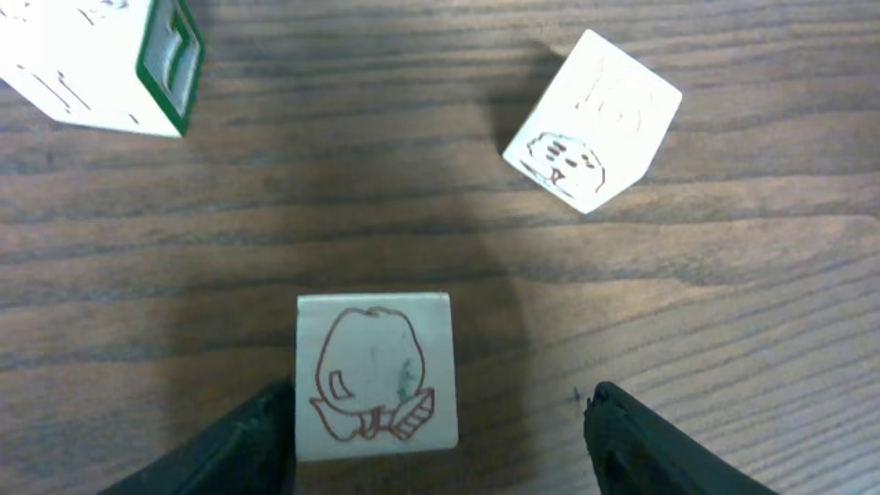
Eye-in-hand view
The direct distance between the red line drawing at (374, 371) and the green-sided block at (110, 62) works out to 8.3 cm.
The tilted pale block at (591, 121) has a width of 3.1 cm.
The camera is separated from the red line drawing at (374, 371) by 8.4 cm.
The range from the camera to the green-sided block at (110, 62) is 9.1 cm.
